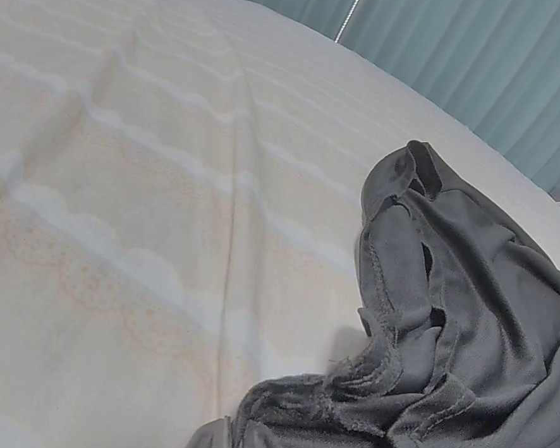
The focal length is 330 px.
Please report the distance between the lens and pixel column 256, row 440. (in cm) Digits only. -> 7.6
Can you tell how far pixel column 343, row 267 is from the camera, in cm? Digits only. -> 17.0
Roughly how far is pixel column 435, row 189 from pixel column 148, row 84 in the actual scene, in cm? Digits only. -> 26.0
What depth does the camera see pixel column 129, row 84 at, in cm? Digits only. -> 21.2
